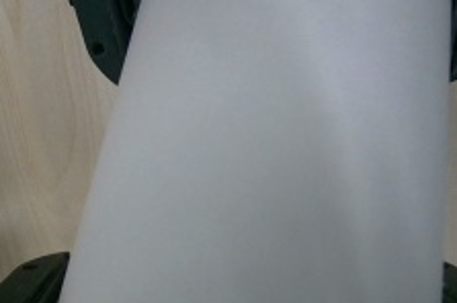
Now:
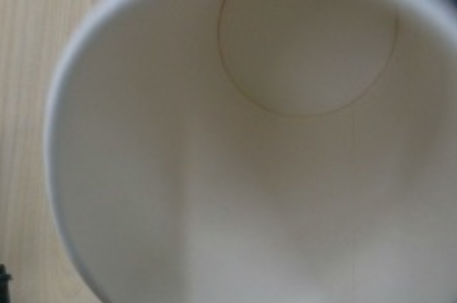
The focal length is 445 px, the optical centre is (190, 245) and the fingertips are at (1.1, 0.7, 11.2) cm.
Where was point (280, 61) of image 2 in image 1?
out of view
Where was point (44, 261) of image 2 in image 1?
[23, 180]
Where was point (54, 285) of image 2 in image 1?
[41, 205]
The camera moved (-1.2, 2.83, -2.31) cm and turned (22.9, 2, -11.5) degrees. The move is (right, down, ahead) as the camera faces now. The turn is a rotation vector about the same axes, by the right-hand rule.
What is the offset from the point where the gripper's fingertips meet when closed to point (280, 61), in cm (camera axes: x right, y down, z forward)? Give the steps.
In image 1: out of view, so can't triangulate
Depth by eye ≈ 8.8 cm
Right of the camera = (x - centre x) * depth / focal length = (280 - 190) * 8.8 / 445 = 1.8 cm
Down from the camera = (y - centre y) * depth / focal length = (61 - 245) * 8.8 / 445 = -3.6 cm
Offset = (right, down, depth) - fingertips = (1.8, -3.6, 8.8) - (1.1, 0.7, 11.2) = (0.7, -4.3, -2.4) cm
If I closed now, would that point be between the fingertips? no
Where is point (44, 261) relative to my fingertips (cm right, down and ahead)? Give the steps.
In image 1: (23, 180)
Lens distortion: small
Corrected for the turn = (23, 180) rotated by (-22.9, -2, 11.5) degrees = (2, 325)
Shift in y = 325 - 261 = 64 px
Pixels from centre = 325 - 245 = 80 px
Depth = (focal length * move down - pixels from centre * move ahead) / shift = (445 * 2.83 - 80 * (-2.31)) / 64 = (1259.35 - (-184.8)) / 64 = 1444.15 / 64 = 22.6 cm
Right of the camera = (x - centre x) * depth / focal length = (44 - 190) * 22.6 / 445 = -7.4 cm
Down from the camera = (y - centre y) * depth / focal length = (261 - 245) * 22.6 / 445 = 0.8 cm
Offset = (right, down, depth) - fingertips = (-7.4, 0.8, 22.6) - (1.1, 0.7, 11.2) = (-8.5, 0.1, 11.4) cm
If I closed now, would that point be between the fingertips? no
